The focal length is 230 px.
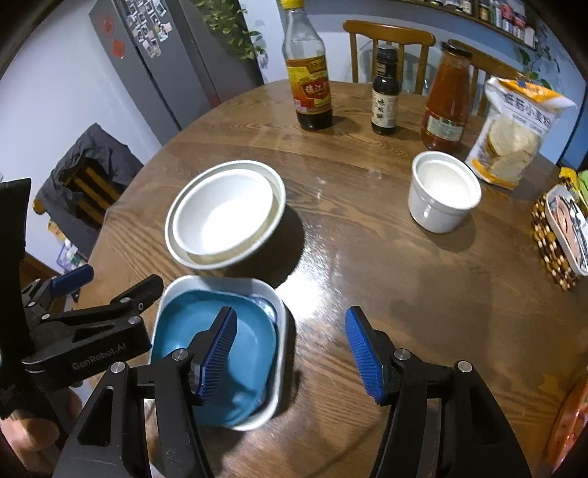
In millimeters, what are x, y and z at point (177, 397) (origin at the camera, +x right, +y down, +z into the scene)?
(-36, 45, 53)

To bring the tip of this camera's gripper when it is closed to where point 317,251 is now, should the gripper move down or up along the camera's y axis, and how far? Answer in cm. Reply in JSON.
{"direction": "up", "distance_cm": 3.6}

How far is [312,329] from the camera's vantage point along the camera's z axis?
8.22 inches

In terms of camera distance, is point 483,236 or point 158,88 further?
point 158,88

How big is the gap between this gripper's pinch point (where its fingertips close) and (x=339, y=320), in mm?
95

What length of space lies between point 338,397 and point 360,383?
2.4cm

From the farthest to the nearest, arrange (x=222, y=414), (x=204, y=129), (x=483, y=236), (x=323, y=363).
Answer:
(x=204, y=129), (x=483, y=236), (x=323, y=363), (x=222, y=414)

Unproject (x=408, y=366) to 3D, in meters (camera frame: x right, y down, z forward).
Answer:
(0.042, 0.042, 0.067)

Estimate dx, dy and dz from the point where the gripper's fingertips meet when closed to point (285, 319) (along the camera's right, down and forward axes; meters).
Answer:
(-0.007, 0.023, 0.061)

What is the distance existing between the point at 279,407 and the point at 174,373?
15.8 cm

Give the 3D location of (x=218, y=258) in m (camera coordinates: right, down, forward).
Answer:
(-0.066, 0.007, 0.196)

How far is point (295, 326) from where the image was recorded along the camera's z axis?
0.698 feet

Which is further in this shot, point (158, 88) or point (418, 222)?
point (158, 88)

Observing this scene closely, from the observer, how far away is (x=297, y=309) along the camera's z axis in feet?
0.724

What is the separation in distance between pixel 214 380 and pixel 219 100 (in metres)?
1.332

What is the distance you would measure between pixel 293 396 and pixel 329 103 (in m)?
0.404

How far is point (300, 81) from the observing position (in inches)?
10.50

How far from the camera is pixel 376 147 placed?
30.9 cm

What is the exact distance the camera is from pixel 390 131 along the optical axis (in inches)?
12.25

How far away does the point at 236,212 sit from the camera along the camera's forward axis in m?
0.278

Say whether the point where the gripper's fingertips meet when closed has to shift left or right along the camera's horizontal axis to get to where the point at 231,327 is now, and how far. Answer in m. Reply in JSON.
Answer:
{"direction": "left", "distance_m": 0.031}

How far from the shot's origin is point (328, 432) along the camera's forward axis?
0.518 feet

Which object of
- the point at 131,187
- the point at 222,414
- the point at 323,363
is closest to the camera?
the point at 222,414

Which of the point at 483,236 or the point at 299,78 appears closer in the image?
the point at 483,236

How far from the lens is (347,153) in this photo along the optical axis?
1.023 feet

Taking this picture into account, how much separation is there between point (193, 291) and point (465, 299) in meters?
0.286

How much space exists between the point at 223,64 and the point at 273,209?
1230 millimetres
